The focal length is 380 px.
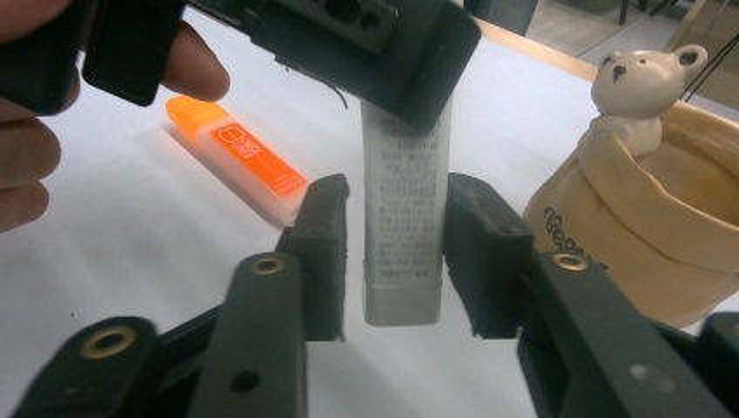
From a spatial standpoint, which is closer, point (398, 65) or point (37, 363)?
point (398, 65)

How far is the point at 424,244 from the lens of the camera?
0.282 ft

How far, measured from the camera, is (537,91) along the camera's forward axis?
12.86 inches

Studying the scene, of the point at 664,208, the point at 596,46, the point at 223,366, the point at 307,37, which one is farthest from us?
the point at 596,46

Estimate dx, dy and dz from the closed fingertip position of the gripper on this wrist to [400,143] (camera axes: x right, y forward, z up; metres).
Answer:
(-0.002, -0.033, 0.020)

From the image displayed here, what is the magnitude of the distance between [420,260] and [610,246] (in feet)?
0.306

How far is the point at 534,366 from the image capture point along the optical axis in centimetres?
6.8

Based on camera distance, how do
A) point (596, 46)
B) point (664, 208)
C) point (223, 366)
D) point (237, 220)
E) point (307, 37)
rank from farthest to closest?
point (596, 46) → point (237, 220) → point (664, 208) → point (307, 37) → point (223, 366)

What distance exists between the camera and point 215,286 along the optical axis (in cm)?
16.5

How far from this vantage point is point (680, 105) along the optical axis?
0.518 feet

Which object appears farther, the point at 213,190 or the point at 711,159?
the point at 213,190

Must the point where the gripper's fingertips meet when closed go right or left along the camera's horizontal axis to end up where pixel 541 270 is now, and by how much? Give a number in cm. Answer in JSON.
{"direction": "right", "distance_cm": 2.2}

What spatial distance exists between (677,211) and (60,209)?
257 mm

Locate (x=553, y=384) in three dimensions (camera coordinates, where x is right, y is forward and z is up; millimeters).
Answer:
(31, 62, -29)

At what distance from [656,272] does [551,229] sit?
4.3cm

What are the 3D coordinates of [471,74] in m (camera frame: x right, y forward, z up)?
(0.091, 0.337, 0.120)

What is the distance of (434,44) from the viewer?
64 mm

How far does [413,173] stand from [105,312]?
144mm

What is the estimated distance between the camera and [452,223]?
87 millimetres

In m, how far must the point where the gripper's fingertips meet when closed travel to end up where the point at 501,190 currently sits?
0.137

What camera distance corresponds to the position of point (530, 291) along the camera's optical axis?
6.9 cm

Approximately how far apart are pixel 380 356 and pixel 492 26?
462mm

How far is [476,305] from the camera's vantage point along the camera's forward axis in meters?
0.077

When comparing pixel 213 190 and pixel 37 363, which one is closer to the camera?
pixel 37 363

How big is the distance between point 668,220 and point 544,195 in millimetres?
59

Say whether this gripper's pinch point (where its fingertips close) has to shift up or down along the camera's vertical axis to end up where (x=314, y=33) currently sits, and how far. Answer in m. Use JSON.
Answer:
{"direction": "up", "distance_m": 0.038}

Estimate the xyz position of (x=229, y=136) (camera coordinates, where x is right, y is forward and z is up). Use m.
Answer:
(-0.078, 0.210, 0.040)
